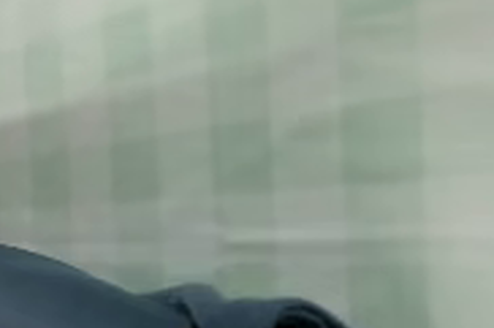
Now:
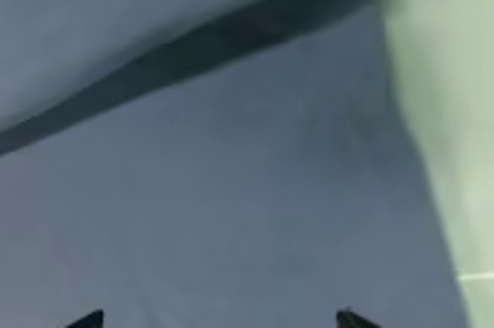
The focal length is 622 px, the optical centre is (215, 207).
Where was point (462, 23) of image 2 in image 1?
out of view
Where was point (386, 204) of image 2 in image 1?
out of view
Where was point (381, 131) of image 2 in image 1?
out of view
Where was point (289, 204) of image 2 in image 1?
out of view
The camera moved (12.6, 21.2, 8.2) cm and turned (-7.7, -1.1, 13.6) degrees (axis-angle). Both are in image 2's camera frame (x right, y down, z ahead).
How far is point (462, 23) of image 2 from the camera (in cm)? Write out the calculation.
Same point in image 1: out of view, so can't triangulate
Depth by eye: about 19.6 cm
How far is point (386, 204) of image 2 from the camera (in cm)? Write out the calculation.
Same point in image 1: out of view, so can't triangulate
Depth by eye: about 22.8 cm
